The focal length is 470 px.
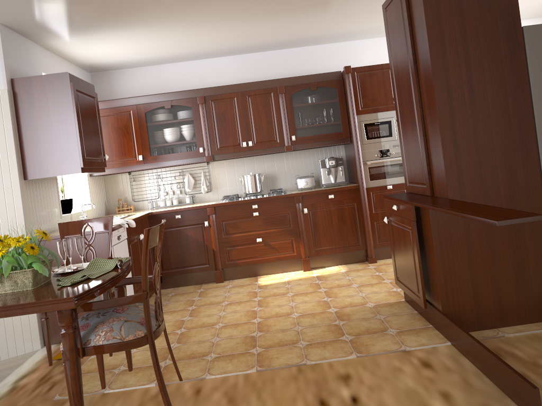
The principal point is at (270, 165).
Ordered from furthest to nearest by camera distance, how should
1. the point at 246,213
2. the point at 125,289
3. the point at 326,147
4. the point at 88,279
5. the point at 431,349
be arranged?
the point at 326,147
the point at 246,213
the point at 431,349
the point at 125,289
the point at 88,279

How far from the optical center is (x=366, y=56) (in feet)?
17.9

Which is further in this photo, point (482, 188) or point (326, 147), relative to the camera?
point (326, 147)

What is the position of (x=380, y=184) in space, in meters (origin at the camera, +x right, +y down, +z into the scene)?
(1.14, 0.20, 4.87)

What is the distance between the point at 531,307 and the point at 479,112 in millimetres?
1192

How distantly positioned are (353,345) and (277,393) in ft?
2.11

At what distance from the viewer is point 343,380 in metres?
2.38

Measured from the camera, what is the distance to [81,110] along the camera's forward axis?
3.67 m

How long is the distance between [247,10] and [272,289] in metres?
2.47

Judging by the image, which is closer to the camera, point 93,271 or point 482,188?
point 93,271

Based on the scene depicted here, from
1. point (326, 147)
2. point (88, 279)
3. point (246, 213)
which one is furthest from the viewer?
point (326, 147)

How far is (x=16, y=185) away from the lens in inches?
136

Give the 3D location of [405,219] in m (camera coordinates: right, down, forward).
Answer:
(0.87, 0.35, 3.02)

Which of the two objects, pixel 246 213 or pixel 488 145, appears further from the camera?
pixel 246 213

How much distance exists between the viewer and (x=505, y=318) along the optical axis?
2.75 meters

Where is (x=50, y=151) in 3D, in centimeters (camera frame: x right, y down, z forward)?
(-168, -11, 356)

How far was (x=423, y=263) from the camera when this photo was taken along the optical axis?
2974mm

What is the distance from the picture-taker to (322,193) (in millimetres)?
4842

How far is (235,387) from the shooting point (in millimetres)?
2460

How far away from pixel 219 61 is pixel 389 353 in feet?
12.4

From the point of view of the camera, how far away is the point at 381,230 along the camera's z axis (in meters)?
4.86

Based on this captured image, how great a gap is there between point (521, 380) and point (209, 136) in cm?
368

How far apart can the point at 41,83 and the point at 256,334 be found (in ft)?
8.05
